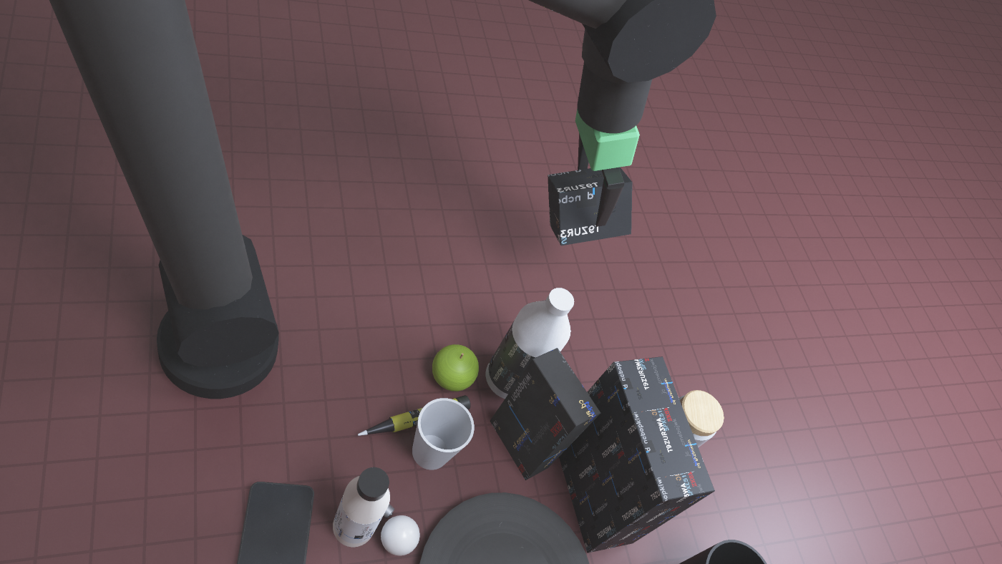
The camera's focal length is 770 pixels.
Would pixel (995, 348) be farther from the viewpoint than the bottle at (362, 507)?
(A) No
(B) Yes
(B) Yes
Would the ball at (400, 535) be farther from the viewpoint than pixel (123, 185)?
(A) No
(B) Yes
(A) No
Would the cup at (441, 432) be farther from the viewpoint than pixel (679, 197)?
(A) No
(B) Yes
(A) No
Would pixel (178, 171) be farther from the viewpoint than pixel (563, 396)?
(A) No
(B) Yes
(A) No
